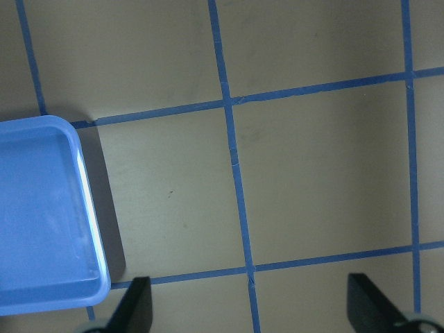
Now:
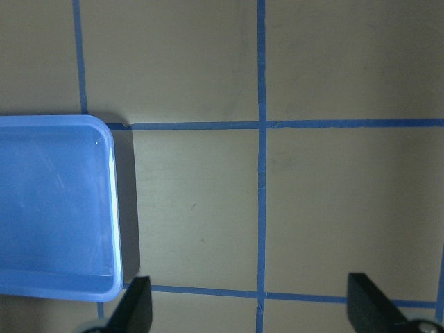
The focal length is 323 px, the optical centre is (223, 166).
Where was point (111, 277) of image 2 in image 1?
[97, 280]
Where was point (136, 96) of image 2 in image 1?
[95, 90]
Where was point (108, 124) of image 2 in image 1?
[71, 122]
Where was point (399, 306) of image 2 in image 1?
[379, 256]
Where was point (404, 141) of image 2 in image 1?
[361, 99]
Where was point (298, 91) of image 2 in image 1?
[257, 64]
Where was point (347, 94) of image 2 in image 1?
[302, 61]
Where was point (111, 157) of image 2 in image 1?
[79, 157]
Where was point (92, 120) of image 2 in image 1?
[53, 120]
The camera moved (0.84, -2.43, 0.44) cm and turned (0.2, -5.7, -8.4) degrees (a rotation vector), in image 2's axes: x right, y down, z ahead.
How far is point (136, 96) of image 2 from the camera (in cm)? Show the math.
Same point in image 1: (95, 90)
Lens distortion: small
With the camera's turn undone = (95, 90) rotated by (-0.2, 5.7, 8.4) degrees = (143, 79)
Disparity in y = 79 - 96 = -17 px
Pixels from centre = 79 - 166 = -87 px
Depth = (focal length * move down - pixels from centre * move ahead) / disparity = (323 * (-2.43) - (-87) * 0.44) / (-17) = (-784.89 - (-38.28)) / (-17) = -746.61 / (-17) = 43.9 cm
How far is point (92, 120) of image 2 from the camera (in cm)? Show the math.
Same point in image 1: (53, 120)
Lens distortion: small
With the camera's turn undone = (53, 120) rotated by (-0.2, 5.7, 8.4) degrees = (100, 102)
Disparity in y = 102 - 120 = -18 px
Pixels from centre = 102 - 166 = -64 px
Depth = (focal length * move down - pixels from centre * move ahead) / disparity = (323 * (-2.43) - (-64) * 0.44) / (-18) = (-784.89 - (-28.16)) / (-18) = -756.73 / (-18) = 42.0 cm
